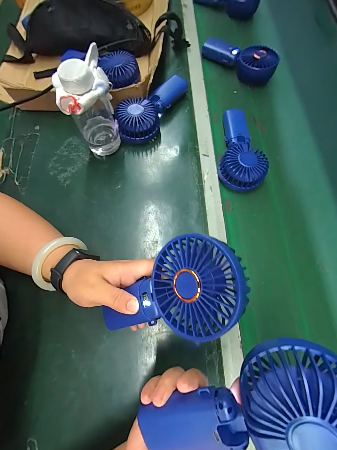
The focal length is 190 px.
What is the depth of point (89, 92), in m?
0.295
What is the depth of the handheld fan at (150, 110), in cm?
40.4
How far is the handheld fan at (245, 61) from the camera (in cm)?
47.4
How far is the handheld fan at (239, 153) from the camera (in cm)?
39.1
